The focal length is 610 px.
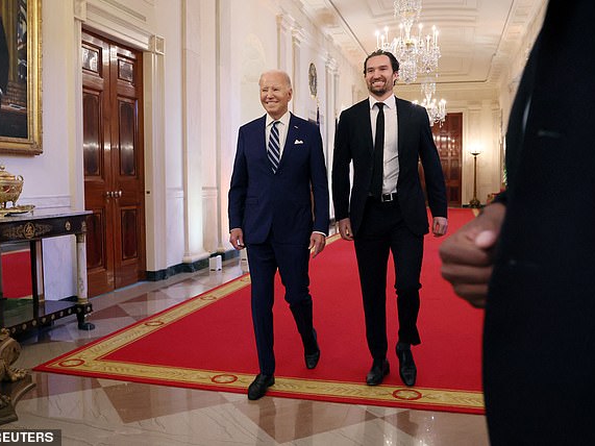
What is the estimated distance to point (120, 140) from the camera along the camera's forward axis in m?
6.36

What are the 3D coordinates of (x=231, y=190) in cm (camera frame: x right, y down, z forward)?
(-34, -17, 321)

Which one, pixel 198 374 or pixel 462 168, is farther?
pixel 462 168

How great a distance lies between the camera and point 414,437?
257 cm

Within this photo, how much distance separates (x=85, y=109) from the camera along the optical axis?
574 centimetres

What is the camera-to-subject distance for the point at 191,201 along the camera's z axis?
24.6 feet

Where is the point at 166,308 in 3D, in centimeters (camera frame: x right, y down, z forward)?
(-112, 73, 524)

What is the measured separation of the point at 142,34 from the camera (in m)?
6.43

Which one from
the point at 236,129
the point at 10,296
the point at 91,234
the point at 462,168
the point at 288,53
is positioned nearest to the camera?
the point at 10,296

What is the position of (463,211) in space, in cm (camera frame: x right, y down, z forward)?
(534, -39, 1964)

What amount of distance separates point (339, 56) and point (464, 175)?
766 centimetres

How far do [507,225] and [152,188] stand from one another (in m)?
6.39

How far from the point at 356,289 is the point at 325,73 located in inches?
364

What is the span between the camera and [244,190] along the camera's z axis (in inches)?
127

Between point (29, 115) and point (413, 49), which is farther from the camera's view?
point (413, 49)

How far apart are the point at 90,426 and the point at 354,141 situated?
1.85 m

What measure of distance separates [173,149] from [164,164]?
0.97ft

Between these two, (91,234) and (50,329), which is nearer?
(50,329)

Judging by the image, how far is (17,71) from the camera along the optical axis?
4.62 meters

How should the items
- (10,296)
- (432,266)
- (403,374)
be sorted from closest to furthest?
(403,374), (10,296), (432,266)

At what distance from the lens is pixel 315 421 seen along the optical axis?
9.04ft

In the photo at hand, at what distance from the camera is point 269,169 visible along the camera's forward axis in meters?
3.09

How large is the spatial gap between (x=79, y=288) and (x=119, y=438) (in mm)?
2259
